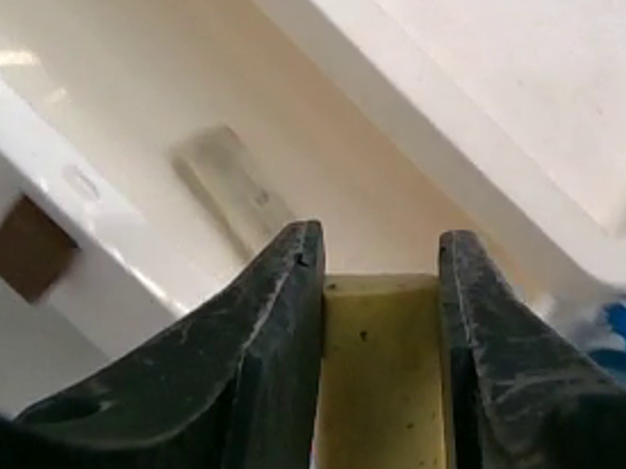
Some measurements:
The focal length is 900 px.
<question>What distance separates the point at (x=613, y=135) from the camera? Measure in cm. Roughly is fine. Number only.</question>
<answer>28</answer>
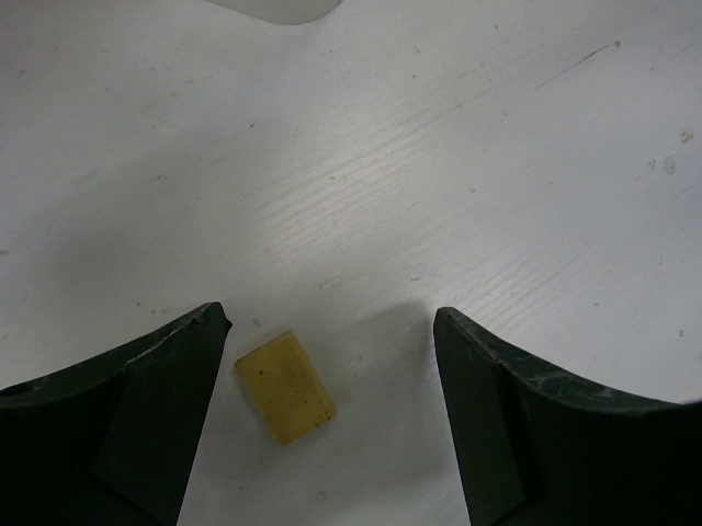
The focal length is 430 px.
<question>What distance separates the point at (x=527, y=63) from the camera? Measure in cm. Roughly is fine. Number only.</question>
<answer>17</answer>
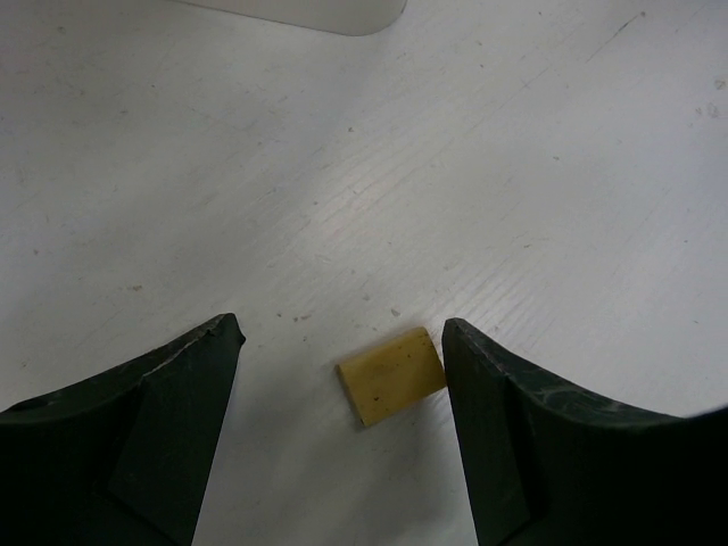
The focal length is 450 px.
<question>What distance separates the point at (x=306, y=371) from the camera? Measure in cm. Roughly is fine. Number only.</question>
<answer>15</answer>
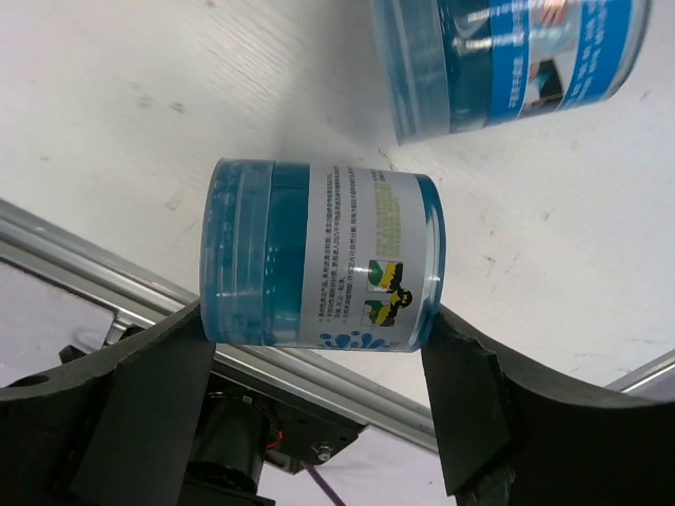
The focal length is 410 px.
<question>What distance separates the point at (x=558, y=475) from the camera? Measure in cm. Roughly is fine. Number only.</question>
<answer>6</answer>
